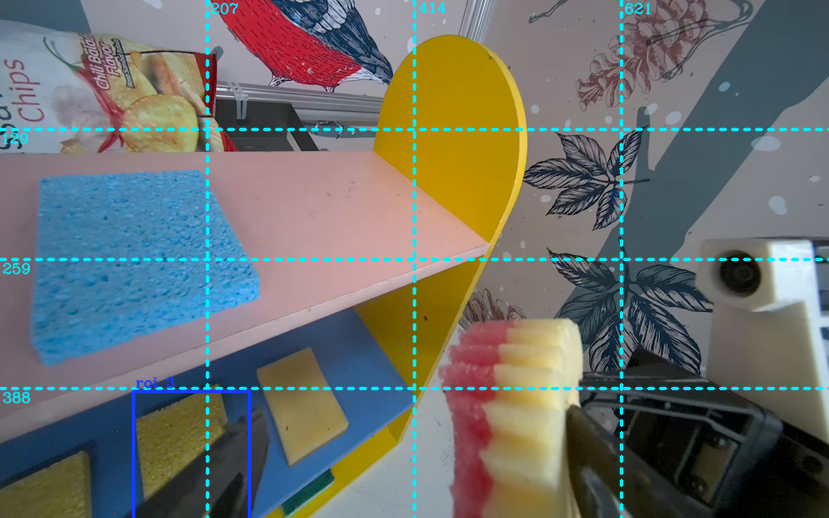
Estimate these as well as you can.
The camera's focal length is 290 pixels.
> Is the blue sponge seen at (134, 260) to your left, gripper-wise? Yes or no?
yes
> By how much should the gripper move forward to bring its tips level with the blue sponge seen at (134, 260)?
about 0.062 m
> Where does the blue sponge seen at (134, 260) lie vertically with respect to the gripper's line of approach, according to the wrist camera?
up 0.023 m
